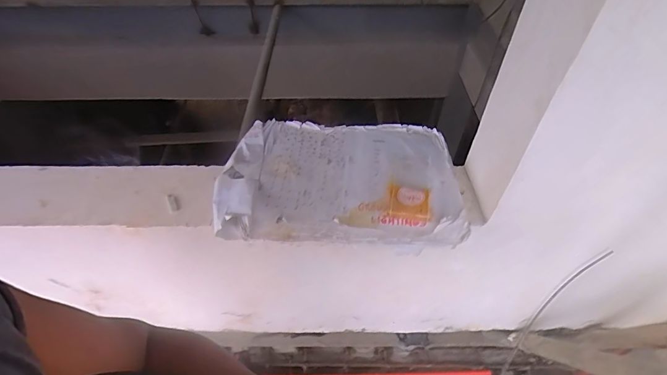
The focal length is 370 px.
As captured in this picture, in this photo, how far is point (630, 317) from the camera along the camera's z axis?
1.03 m

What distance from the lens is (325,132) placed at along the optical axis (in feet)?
2.82

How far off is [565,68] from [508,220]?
315 millimetres

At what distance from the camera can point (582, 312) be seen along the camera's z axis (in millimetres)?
1046

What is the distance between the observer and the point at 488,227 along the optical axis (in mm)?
702

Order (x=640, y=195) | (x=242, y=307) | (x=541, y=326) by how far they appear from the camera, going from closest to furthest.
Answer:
(x=640, y=195) → (x=242, y=307) → (x=541, y=326)

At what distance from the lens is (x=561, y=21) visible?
1.559 feet

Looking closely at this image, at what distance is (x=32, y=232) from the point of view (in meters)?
0.71

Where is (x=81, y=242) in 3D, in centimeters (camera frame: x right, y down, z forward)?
(-51.3, 11.1, 75.2)

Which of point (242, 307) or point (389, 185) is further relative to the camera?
point (242, 307)

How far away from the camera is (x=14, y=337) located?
200 millimetres

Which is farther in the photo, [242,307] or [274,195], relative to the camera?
[242,307]

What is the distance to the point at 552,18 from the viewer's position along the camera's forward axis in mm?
493

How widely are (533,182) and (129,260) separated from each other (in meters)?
0.83

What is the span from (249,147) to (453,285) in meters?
0.59

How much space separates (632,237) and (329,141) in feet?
2.13

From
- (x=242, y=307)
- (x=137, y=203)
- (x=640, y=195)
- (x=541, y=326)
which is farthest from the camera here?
(x=541, y=326)

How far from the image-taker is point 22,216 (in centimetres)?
73.6

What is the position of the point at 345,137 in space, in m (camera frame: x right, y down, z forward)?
(0.028, -0.117, 0.855)

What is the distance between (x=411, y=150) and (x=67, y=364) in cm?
68.5

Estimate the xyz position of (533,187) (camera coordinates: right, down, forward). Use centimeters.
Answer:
(33.4, -0.1, 61.6)

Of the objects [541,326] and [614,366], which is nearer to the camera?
[614,366]

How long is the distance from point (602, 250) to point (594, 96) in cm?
45.1
